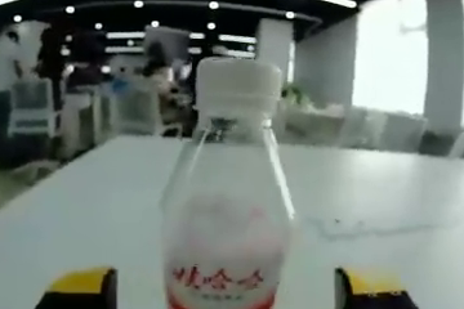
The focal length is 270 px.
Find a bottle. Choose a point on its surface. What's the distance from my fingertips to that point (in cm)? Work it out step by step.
Where the fingertips would meet: pixel (218, 260), depth ≈ 12.4 cm
Bottle: pixel (226, 201), depth ≈ 9.4 cm
Ahead = object depth - fingertip depth = 9.4 - 12.4 = -3.0 cm
Right of the fingertips ≈ 0.3 cm
Down from the fingertips ≈ -3.4 cm
Distance = sqrt(ahead^2 + right^2 + down^2) = sqrt((-3.0)^2 + 0.3^2 + (-3.4)^2) = 4.5 cm
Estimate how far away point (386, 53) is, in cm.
326.2
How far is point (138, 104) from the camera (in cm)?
214.9
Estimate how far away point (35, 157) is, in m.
2.404
